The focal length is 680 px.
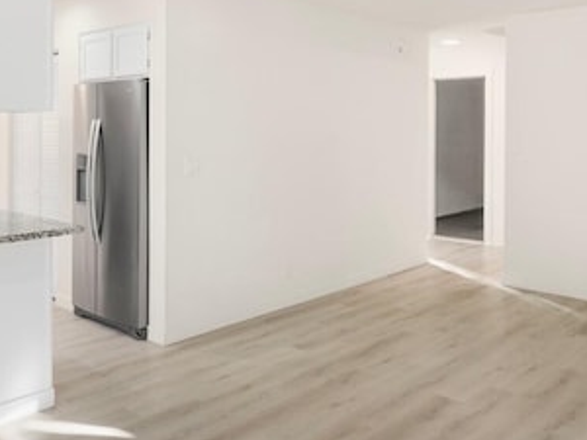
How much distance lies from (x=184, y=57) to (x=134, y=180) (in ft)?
3.03

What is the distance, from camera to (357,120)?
6406mm

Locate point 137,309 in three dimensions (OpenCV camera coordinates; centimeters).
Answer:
(-109, 63, 476)

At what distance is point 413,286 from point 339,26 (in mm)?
2530

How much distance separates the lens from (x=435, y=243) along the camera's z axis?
8859 mm

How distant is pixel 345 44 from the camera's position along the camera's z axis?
20.4 ft

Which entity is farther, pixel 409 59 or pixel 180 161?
pixel 409 59

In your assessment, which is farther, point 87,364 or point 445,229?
point 445,229

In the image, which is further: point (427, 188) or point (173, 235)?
point (427, 188)

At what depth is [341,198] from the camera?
247 inches

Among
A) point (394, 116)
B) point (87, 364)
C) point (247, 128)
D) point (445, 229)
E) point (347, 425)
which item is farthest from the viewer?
point (445, 229)

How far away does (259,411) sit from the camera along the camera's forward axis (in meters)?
3.57

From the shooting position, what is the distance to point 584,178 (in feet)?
19.4

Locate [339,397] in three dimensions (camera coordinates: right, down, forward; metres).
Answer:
(0.26, 0.99, 3.75)

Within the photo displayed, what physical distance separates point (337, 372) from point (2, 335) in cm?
192

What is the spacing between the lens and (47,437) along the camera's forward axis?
3.26 metres

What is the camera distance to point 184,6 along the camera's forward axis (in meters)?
4.71

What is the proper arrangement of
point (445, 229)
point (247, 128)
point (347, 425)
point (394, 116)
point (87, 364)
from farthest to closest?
point (445, 229), point (394, 116), point (247, 128), point (87, 364), point (347, 425)

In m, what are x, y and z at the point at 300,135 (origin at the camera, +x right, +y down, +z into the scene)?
(0.06, -0.71, 5.77)

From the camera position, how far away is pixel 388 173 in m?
6.89

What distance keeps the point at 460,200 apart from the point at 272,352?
7.72 metres

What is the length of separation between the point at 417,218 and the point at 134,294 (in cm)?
364

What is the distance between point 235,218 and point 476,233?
17.6 feet
